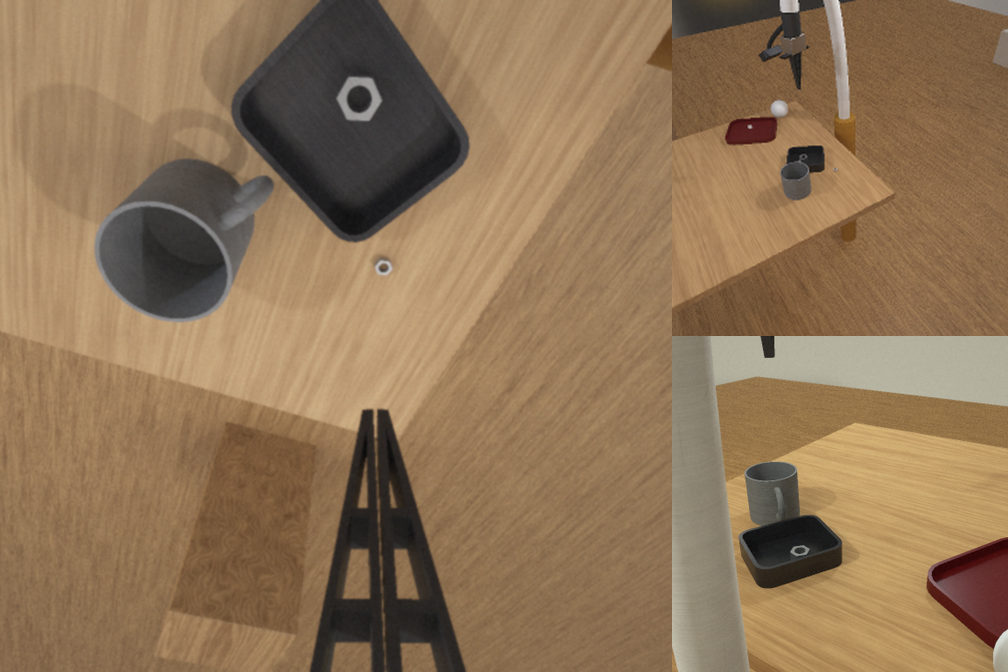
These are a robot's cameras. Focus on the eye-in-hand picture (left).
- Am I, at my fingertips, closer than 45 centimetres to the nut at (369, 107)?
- Yes.
